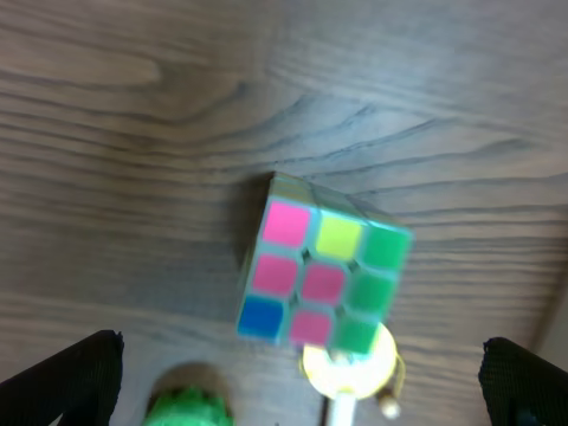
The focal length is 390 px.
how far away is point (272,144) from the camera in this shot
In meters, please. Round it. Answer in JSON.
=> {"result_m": 0.19}
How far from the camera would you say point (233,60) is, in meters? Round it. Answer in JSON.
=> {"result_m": 0.18}
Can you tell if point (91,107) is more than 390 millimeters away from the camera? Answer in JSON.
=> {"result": false}
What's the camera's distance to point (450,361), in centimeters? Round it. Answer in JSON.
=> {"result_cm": 22}
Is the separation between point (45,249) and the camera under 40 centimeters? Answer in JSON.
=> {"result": true}
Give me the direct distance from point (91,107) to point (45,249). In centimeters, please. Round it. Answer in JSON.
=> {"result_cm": 7}
